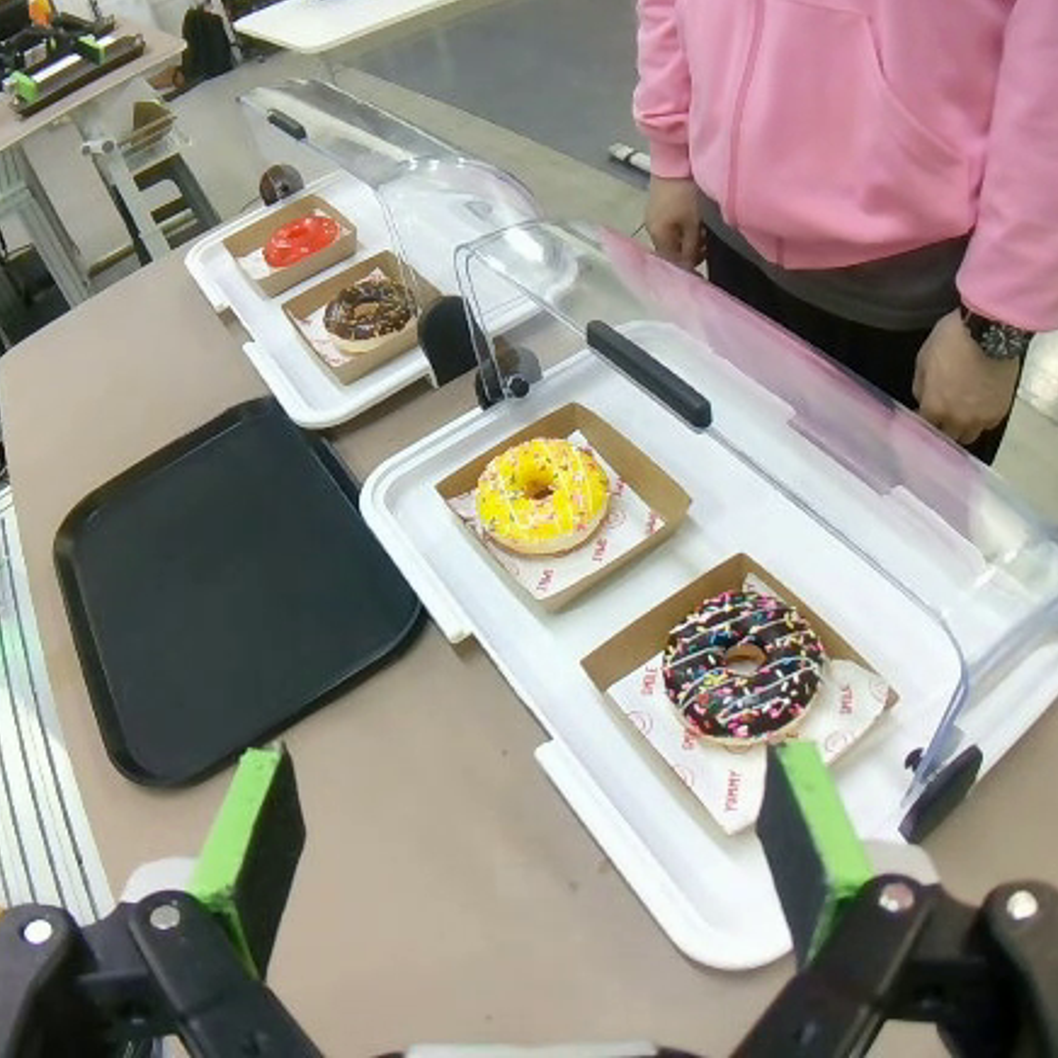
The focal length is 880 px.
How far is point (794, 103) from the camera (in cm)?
56.4
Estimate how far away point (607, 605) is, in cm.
56.7
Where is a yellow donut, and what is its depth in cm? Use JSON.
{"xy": [539, 498], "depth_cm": 61.6}
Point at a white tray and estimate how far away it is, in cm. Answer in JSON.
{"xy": [702, 877], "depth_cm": 43.2}
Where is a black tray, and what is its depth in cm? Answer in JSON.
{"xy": [234, 590], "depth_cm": 66.2}
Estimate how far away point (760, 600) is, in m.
0.50
